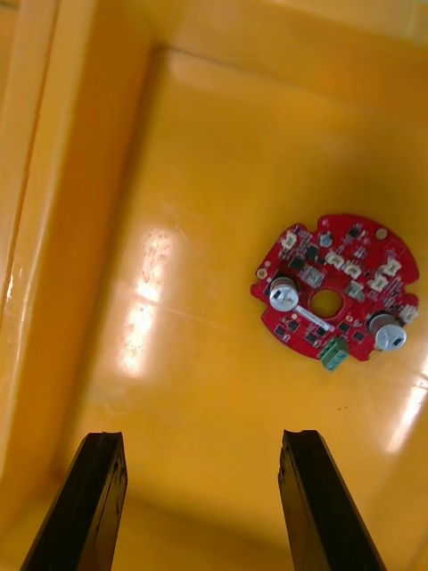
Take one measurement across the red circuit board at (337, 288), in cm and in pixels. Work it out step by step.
Physical span ≈ 9.0 cm
Endpoints: (296, 351), (380, 225)
Apparent span = √((380 − 296)² + (351 − 225)²) = 151 px
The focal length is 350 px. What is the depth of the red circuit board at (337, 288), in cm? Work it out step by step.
Distance = focal length × physical span ÷ apparent span = 350 × 9.0 ÷ 151 = 20.9 cm
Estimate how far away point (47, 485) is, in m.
0.25
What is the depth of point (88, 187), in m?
0.18
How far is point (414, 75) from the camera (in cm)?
15.2
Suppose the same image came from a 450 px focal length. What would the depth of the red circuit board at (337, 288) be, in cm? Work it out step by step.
Distance = focal length × physical span ÷ apparent span = 450 × 9.0 ÷ 151 = 26.8 cm
